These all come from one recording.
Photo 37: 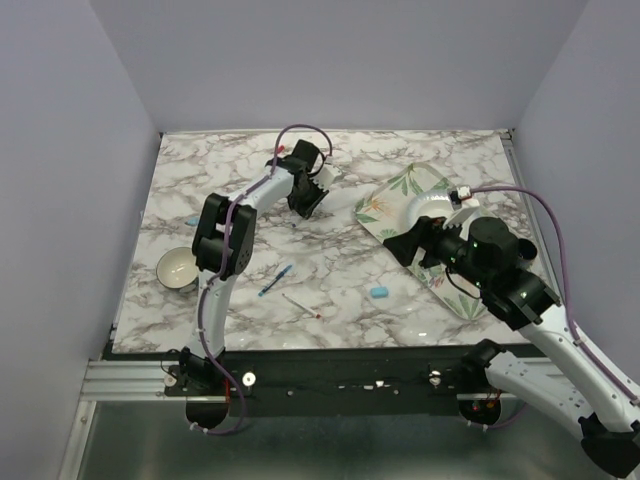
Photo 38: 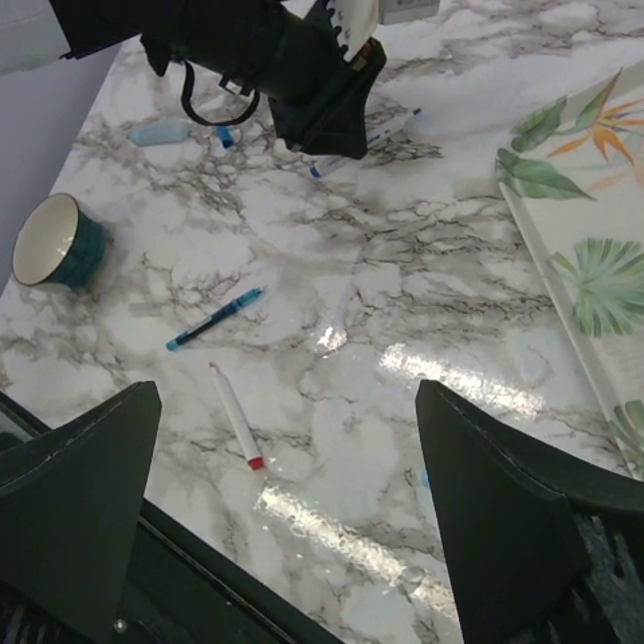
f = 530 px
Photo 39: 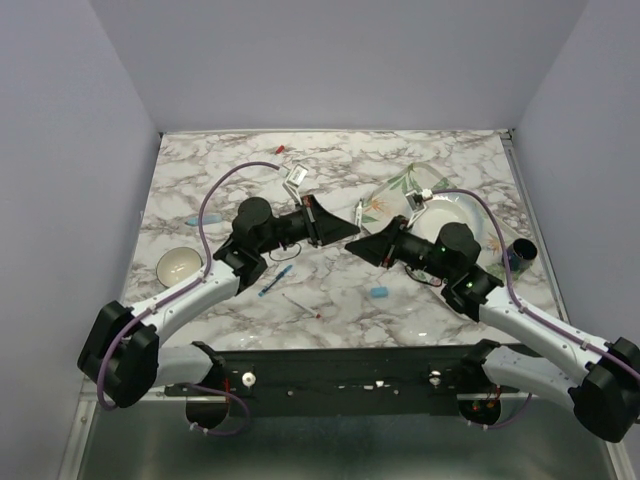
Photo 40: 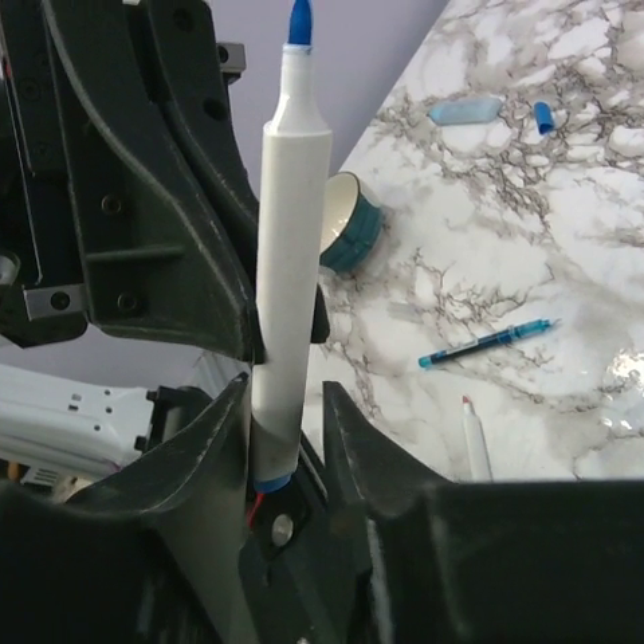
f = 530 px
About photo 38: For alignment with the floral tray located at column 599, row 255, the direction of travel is right.
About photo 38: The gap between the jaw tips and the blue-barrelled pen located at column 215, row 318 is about 36.5 cm.
